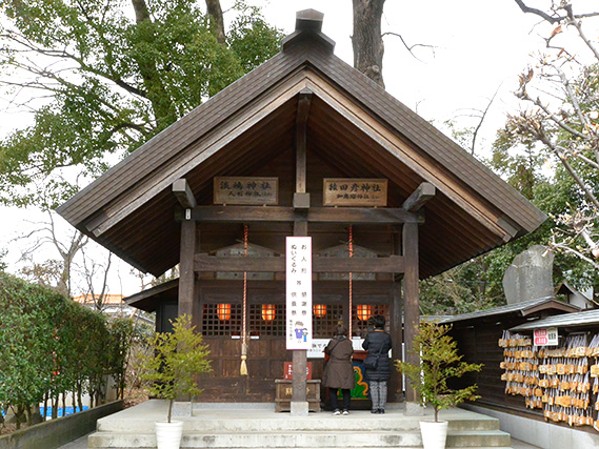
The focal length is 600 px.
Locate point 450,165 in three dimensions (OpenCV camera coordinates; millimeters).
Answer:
(2177, -853, 8701)

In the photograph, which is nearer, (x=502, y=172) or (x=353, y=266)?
(x=353, y=266)

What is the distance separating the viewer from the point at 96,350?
37.0ft

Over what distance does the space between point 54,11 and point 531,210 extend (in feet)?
38.9

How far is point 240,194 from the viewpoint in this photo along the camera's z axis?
986 cm

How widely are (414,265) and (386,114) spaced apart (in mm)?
2431

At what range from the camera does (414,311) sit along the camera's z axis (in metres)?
9.27

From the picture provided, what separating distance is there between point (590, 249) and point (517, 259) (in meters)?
5.96

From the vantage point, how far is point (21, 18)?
46.9ft

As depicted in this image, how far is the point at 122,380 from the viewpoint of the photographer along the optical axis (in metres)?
14.0

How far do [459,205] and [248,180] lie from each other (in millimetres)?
3378

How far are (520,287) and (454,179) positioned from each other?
5.11 m

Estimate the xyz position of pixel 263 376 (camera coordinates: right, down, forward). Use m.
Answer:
(-0.63, 2.67, 10.53)

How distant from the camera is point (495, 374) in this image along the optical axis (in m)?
11.5

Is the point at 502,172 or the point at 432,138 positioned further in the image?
the point at 502,172

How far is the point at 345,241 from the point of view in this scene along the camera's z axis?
36.5 ft

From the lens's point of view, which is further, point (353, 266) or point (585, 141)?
point (353, 266)

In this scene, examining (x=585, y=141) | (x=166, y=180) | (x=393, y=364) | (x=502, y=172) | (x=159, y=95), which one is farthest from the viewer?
(x=502, y=172)

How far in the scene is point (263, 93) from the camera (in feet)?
28.7

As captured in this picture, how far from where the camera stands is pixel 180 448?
316 inches

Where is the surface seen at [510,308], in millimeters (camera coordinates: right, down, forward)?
(3583, 1432, 10234)

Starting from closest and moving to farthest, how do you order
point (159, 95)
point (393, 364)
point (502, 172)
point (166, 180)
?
1. point (166, 180)
2. point (393, 364)
3. point (159, 95)
4. point (502, 172)

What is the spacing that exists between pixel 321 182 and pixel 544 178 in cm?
1441
